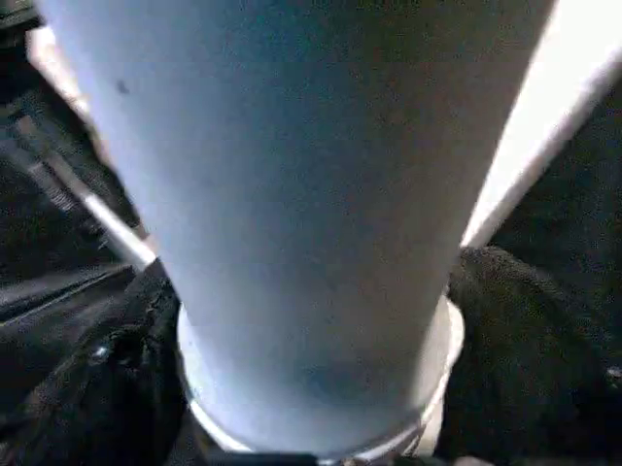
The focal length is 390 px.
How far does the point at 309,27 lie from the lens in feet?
0.104

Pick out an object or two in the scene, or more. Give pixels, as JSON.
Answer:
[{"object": "leg", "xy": [311, 195]}]
